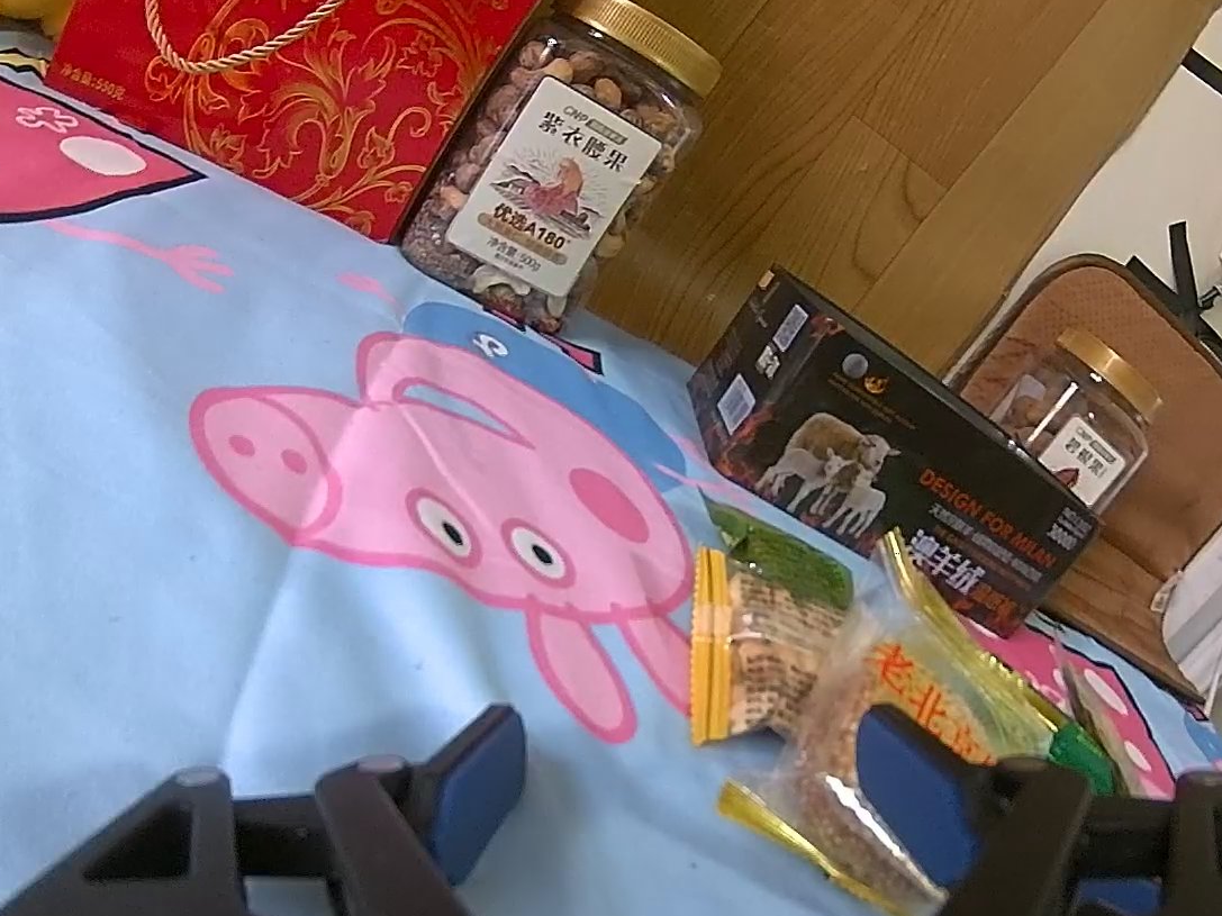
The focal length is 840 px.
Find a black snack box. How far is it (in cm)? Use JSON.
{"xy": [811, 411], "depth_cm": 37.2}
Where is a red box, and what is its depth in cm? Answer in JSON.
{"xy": [336, 123], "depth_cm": 32.4}
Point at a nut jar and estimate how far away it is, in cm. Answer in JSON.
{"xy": [586, 117], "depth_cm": 34.4}
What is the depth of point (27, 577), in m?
0.119
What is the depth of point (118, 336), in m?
0.183
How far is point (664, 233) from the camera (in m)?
0.525
